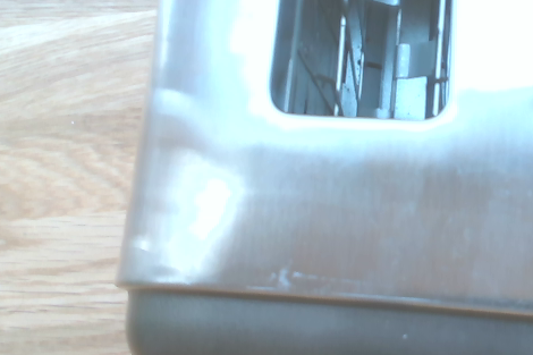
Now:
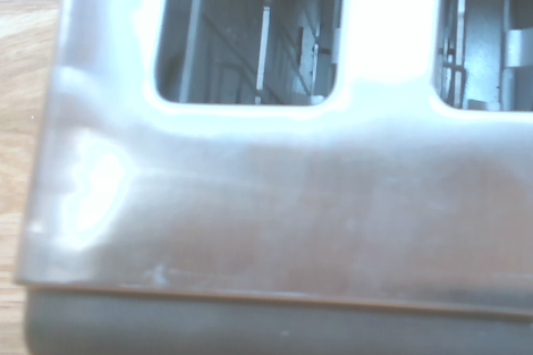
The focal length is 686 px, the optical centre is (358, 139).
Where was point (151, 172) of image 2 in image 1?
[272, 181]
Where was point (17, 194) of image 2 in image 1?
[57, 199]
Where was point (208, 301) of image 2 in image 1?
[330, 305]
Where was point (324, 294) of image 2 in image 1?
[443, 300]
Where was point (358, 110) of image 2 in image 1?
[472, 125]
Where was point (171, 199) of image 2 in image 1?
[293, 206]
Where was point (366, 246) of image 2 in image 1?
[483, 255]
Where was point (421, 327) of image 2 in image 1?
out of view
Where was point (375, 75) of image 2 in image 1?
[488, 92]
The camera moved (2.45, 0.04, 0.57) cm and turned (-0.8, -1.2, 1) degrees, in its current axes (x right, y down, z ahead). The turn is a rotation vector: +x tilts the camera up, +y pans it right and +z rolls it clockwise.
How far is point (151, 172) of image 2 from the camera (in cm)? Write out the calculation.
Same point in image 1: (272, 181)
Lens distortion: small
With the camera's turn undone = (272, 181) rotated by (0.8, 1.2, -1) degrees = (287, 173)
Parallax in x = 287 - 151 = 136 px
Pixels from centre = 287 - 358 = -71 px
Depth = (focal length * move right - pixels from centre * move ahead) / parallax = (686 * 2.45 - (-71) * 0.57) / 136 = (1680.7 - (-40.47)) / 136 = 1721.17 / 136 = 12.7 cm
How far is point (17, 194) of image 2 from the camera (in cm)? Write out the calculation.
Same point in image 1: (57, 199)
Lens distortion: small
With the camera's turn undone = (57, 199) rotated by (0.8, 1.2, -1) degrees = (75, 194)
Parallax in x = 75 - 17 = 58 px
Pixels from centre = 75 - 358 = -283 px
Depth = (focal length * move right - pixels from centre * move ahead) / parallax = (686 * 2.45 - (-283) * 0.57) / 58 = (1680.7 - (-161.31)) / 58 = 1842.01 / 58 = 31.8 cm
